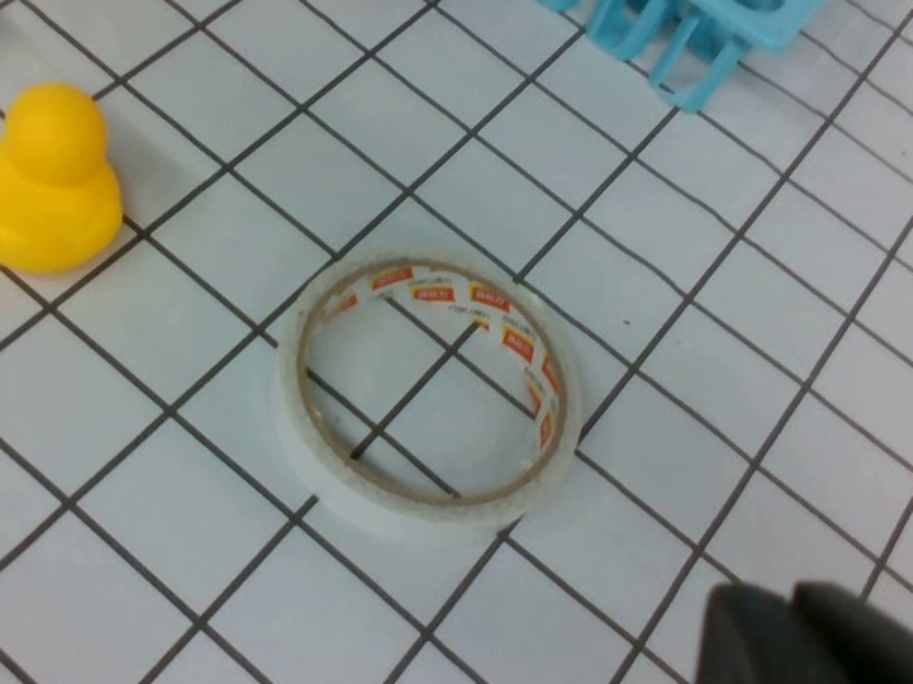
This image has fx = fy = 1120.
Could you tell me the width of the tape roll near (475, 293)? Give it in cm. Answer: 9.4 cm
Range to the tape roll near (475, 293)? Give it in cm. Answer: Maybe 35.6 cm.
